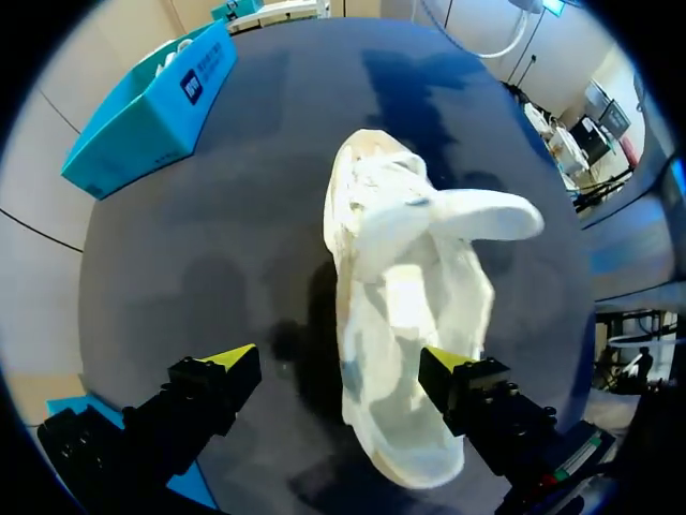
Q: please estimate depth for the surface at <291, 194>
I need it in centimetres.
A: 23.8 cm
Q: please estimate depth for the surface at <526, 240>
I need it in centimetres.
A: 21.9 cm
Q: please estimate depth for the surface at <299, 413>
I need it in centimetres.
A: 18.4 cm
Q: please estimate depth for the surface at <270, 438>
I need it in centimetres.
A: 17.6 cm
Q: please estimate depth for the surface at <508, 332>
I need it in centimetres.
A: 19.5 cm
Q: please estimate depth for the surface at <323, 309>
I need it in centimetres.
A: 20.9 cm
